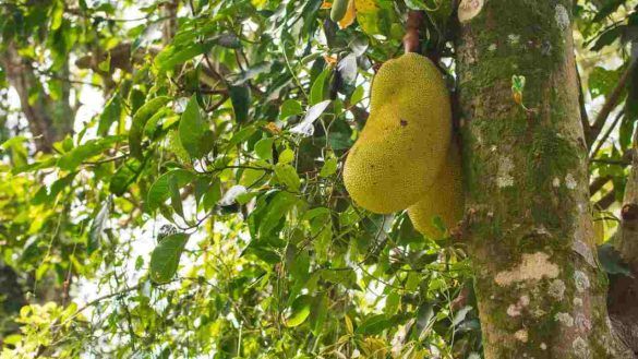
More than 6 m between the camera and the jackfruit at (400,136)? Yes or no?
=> No.
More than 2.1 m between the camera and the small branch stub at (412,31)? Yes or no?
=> Yes.
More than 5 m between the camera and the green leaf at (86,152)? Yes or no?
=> No.
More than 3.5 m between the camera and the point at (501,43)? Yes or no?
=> No.
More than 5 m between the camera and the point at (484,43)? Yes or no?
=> No.
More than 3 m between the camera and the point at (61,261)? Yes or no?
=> Yes.
